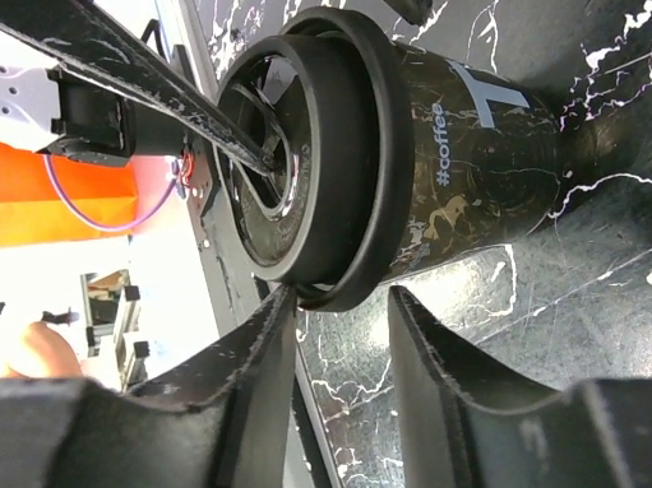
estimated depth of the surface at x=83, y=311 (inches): 91.9
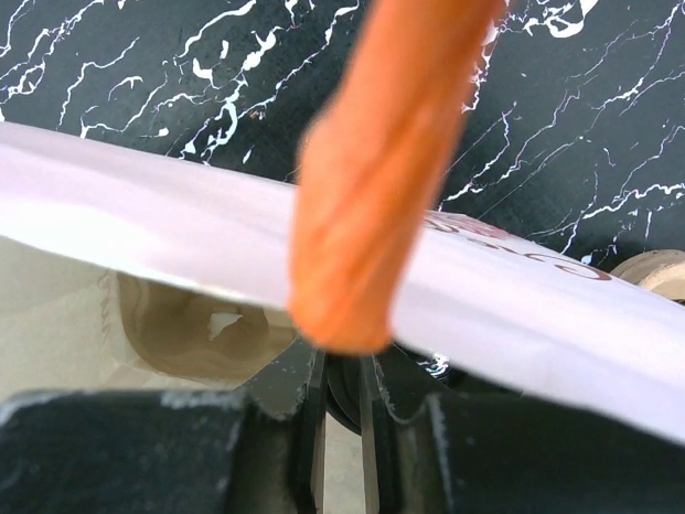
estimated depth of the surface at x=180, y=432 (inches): 1.3
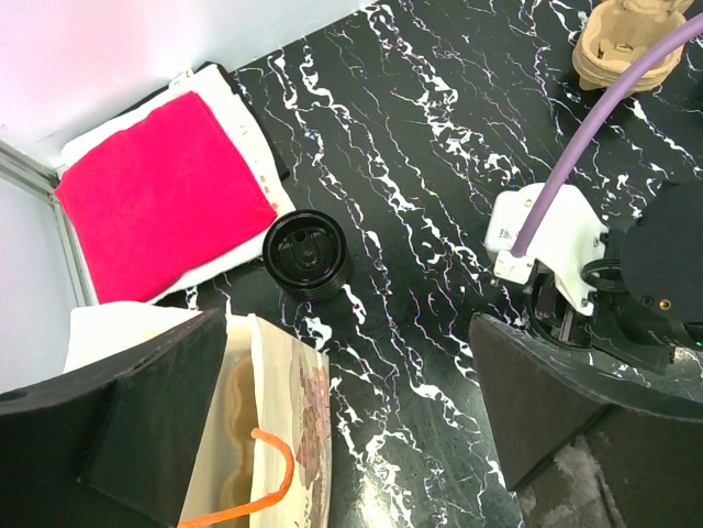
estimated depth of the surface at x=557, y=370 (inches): 3.6
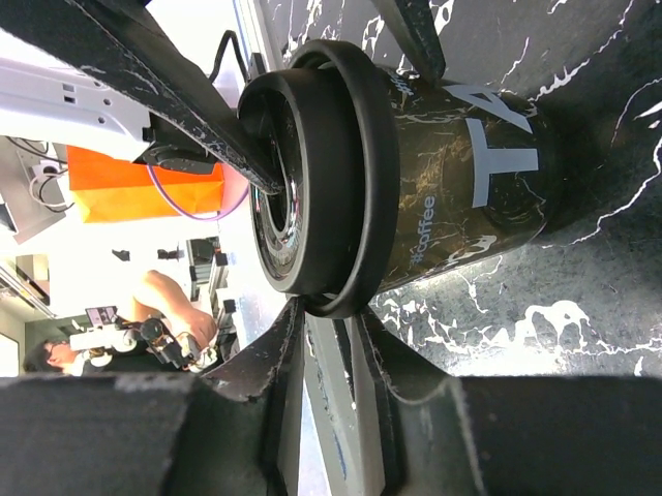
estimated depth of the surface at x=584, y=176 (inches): 5.8
